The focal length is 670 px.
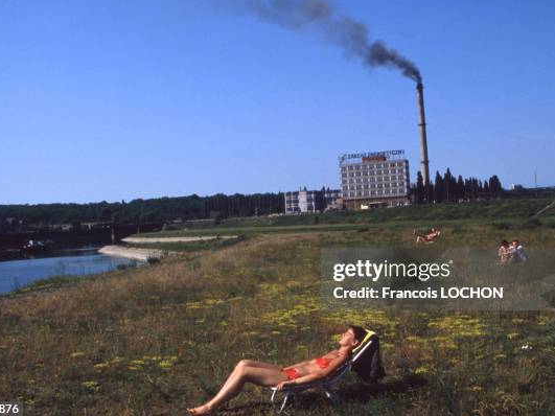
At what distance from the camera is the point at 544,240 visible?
92.9 feet

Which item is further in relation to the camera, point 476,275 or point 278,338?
point 476,275

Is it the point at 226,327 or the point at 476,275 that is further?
the point at 476,275

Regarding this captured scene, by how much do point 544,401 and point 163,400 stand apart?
443cm

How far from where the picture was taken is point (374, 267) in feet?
57.9

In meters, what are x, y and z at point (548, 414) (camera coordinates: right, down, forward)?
(2.72, 2.07, 6.77)

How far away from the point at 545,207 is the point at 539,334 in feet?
242

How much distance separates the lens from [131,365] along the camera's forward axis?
10.3 meters

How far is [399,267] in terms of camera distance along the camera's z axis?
1704 cm

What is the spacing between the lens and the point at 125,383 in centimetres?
919

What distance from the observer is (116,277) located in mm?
29656

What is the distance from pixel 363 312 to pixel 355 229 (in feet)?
172

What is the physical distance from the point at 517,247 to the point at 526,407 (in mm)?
12374

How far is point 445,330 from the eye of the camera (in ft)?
38.6

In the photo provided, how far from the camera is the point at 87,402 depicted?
8392mm

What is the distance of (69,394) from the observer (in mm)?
8620

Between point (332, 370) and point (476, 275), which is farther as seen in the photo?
point (476, 275)

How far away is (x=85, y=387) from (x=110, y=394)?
1.78 feet

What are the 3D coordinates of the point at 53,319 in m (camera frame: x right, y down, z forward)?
(-5.22, 2.60, 15.48)

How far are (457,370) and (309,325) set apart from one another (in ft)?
15.1

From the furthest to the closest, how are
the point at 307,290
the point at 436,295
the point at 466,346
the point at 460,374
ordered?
the point at 307,290
the point at 436,295
the point at 466,346
the point at 460,374

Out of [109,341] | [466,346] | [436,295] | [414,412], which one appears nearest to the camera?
[414,412]

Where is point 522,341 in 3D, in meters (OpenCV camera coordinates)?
(3.77, 2.06, 10.38)
